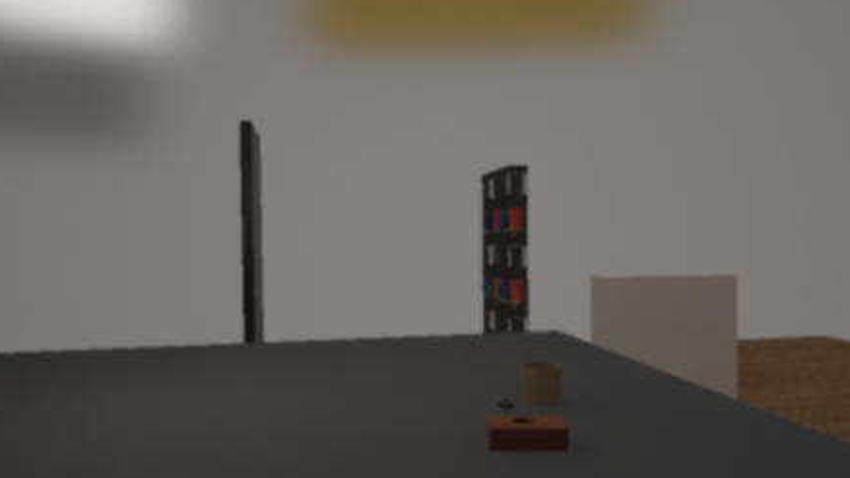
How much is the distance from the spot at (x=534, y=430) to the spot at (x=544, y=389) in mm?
195
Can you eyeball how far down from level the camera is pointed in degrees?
0
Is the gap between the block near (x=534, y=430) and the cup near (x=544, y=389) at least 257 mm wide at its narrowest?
no
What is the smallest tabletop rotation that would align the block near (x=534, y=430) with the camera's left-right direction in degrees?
4
